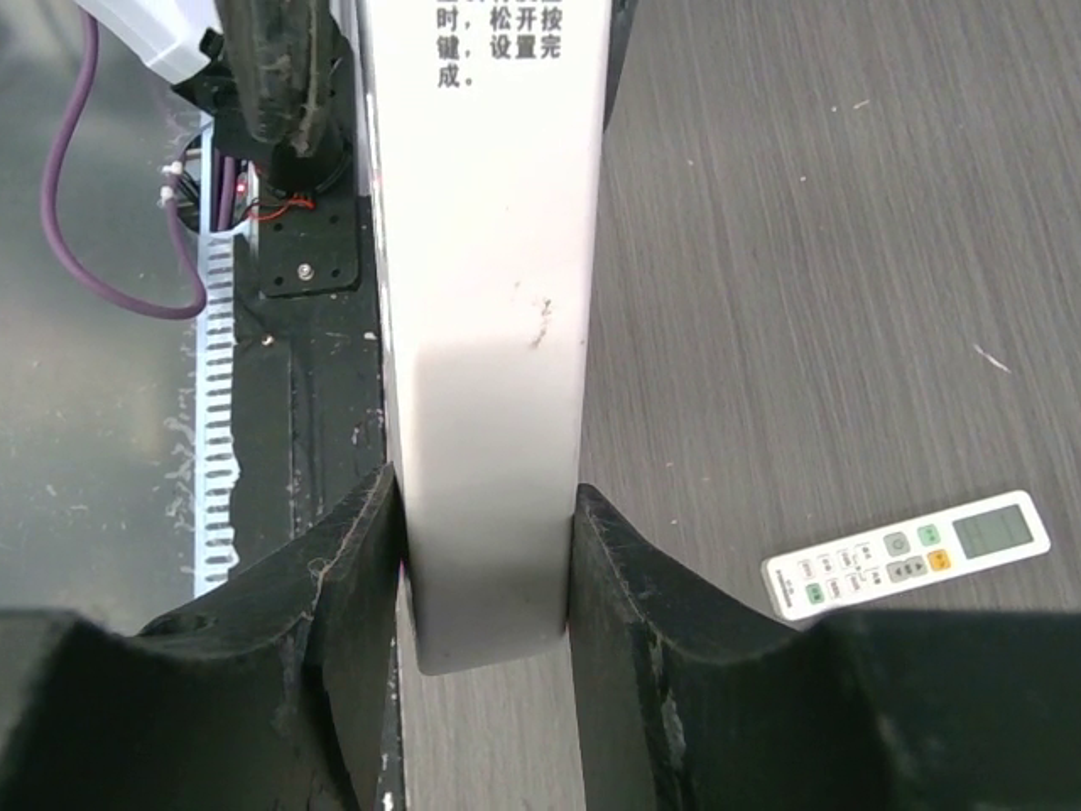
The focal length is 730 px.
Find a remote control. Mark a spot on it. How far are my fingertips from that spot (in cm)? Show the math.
Where the fingertips would meet: pixel (484, 491), depth ≈ 14.9 cm
Remote control: pixel (885, 561), depth ≈ 39.9 cm
Forward = object depth - fingertip depth = 39.9 - 14.9 = 25.0 cm
Right of the fingertips ≈ 21.6 cm
Down from the fingertips ≈ 6.8 cm
Distance = sqrt(forward^2 + right^2 + down^2) = sqrt(25.0^2 + 21.6^2 + 6.8^2) = 33.7 cm
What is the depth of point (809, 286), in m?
0.46
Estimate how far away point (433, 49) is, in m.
0.08
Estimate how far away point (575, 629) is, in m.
0.12
